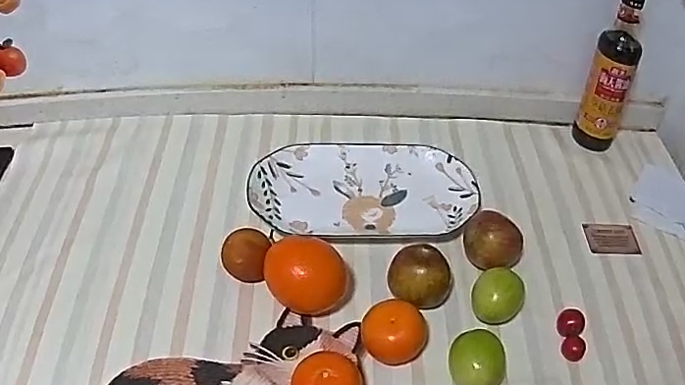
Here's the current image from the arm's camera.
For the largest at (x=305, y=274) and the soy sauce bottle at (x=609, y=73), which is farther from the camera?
the soy sauce bottle

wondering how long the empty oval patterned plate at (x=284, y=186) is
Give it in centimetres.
27.8 centimetres

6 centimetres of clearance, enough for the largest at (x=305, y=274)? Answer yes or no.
no

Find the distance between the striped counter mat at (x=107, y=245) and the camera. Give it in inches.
26.8 inches

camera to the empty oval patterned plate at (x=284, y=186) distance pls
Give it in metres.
0.724 metres

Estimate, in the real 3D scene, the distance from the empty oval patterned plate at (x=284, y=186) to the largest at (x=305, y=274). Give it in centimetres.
18.0 centimetres

